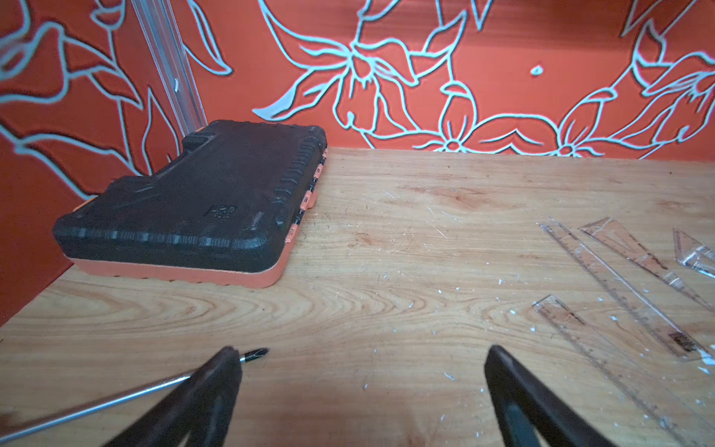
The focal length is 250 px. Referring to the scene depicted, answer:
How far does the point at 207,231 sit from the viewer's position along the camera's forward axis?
200 mm

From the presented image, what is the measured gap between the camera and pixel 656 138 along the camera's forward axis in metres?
0.484

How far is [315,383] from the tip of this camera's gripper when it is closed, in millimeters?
104

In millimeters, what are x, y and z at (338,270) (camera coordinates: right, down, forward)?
(-23, 51, 252)

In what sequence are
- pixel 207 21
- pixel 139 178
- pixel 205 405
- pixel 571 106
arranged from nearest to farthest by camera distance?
pixel 205 405
pixel 139 178
pixel 207 21
pixel 571 106

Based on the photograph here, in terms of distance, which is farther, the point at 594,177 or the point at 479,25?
the point at 594,177

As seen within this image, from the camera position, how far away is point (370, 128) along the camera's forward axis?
464mm

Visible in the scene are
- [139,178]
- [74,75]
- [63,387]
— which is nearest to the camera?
[63,387]

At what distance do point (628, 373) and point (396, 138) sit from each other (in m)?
0.403

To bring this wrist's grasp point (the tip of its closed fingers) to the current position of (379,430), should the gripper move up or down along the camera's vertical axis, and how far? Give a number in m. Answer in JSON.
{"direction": "down", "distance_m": 0.075}

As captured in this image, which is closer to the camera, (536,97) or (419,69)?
(419,69)

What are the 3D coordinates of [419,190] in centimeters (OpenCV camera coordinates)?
(8.6, -3.7, 37.4)

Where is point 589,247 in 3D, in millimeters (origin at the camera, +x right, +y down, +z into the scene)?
(263, 34, 289)

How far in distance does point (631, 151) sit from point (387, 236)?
569mm

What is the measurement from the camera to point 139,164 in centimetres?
35.4

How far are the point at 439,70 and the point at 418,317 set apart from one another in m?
0.375

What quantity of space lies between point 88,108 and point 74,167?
0.068 meters

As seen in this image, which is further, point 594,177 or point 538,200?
point 594,177

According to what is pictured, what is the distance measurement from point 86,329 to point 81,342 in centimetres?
1.1

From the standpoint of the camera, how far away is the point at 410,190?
373 mm

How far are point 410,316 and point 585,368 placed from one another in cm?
13.1

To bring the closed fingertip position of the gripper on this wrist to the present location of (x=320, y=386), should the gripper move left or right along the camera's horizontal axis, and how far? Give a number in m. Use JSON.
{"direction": "left", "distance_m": 0.029}

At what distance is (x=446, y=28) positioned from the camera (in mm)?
385

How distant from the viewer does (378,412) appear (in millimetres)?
163

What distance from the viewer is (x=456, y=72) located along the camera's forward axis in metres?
0.416

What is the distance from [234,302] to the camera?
219 mm

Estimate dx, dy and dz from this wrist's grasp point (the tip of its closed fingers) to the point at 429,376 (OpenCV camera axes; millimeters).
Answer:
(48, 58, 85)
